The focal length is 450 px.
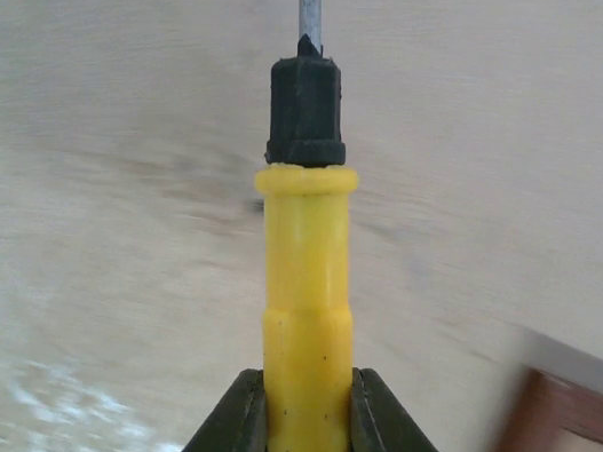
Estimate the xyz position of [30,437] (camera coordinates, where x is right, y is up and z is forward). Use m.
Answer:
(-0.084, -0.066, 0.136)

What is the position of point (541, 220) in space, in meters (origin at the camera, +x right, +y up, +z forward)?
(0.092, 0.002, 0.170)

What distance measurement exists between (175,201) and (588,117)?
6.21 inches

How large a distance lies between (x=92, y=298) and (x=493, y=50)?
0.528ft

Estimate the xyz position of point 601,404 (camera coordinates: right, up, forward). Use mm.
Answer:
(118, -70, 172)

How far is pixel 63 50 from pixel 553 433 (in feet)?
0.71

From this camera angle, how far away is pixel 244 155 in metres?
0.14

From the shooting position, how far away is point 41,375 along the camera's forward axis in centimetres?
13.6

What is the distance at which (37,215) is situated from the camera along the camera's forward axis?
0.436 feet

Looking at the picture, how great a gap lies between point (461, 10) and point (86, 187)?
0.14 m

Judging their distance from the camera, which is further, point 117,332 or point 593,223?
point 593,223

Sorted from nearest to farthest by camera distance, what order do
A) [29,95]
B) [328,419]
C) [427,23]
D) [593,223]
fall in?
[328,419] → [29,95] → [427,23] → [593,223]

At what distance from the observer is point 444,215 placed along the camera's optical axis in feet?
0.53

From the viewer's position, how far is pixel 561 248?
17.3 centimetres

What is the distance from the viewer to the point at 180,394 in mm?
145

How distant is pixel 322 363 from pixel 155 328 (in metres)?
0.08

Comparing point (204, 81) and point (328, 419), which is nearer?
point (328, 419)

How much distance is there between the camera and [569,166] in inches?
6.75

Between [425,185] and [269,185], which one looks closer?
[269,185]

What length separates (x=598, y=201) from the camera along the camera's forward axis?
17.6 centimetres

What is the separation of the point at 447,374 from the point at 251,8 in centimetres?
14.6

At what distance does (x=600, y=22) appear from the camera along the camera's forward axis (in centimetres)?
17.0

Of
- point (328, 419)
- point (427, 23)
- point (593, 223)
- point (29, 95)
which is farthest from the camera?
point (593, 223)
